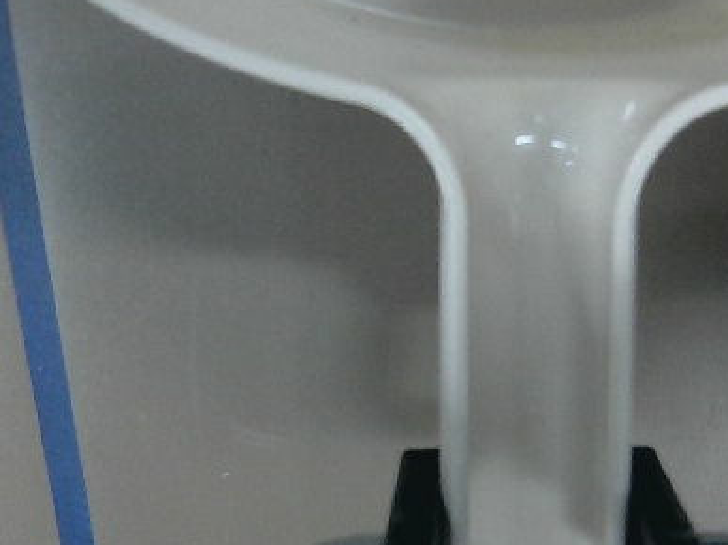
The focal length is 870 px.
(1) Determine whether the spot at (510, 299) is positioned at a distance of less than 0.068 metres from the camera.
(A) No (B) Yes
Solution: A
(2) What's the depth to the spot at (715, 337)?
(A) 0.146 metres (B) 0.212 metres
Solution: B
(3) Give me the depth of the spot at (222, 506).
(A) 0.238 metres (B) 0.115 metres
Solution: A
(4) distance from camera to the spot at (696, 21)?
(A) 0.171 metres (B) 0.248 metres (C) 0.361 metres (D) 0.525 metres
Solution: A
(5) Which of these two is further from the camera: the spot at (149, 326), the spot at (653, 467)?
(A) the spot at (653, 467) (B) the spot at (149, 326)
Solution: B
(6) Estimate the distance from the camera to the spot at (121, 506).
(A) 0.241 metres (B) 0.338 metres
Solution: A
